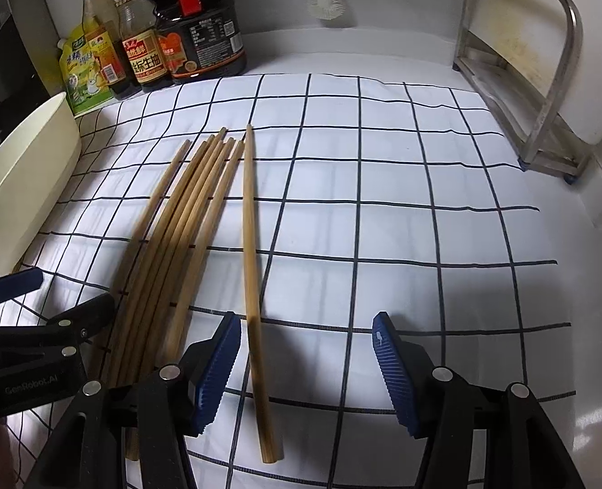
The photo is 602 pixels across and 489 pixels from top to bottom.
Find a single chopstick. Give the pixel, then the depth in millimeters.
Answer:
[253, 263], 153 millimeters

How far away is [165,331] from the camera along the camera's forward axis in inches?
5.37

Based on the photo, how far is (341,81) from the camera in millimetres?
227

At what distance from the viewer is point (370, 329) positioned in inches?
5.01

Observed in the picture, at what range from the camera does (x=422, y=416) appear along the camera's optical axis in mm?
60

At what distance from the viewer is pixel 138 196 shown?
195 millimetres

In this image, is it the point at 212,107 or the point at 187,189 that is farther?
the point at 212,107

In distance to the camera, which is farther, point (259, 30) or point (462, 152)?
point (259, 30)

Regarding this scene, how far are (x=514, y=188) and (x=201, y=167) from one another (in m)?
0.23

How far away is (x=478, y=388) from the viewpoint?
0.07 meters

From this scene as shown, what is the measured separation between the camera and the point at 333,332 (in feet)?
0.42

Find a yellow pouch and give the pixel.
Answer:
(78, 78)

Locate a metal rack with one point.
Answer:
[555,95]

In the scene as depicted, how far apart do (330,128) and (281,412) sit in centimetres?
19.7

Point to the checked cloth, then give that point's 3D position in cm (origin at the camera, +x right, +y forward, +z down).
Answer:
(395, 217), at (5.6, 15.8, -1.6)

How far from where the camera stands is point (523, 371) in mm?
94

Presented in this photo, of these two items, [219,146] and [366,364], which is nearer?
[366,364]

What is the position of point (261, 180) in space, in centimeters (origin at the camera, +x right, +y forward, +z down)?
(-2.7, 18.7, -4.4)

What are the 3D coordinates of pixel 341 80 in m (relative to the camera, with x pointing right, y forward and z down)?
(0.037, 0.228, -0.155)

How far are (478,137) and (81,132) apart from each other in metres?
0.46

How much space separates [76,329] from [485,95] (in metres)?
0.37
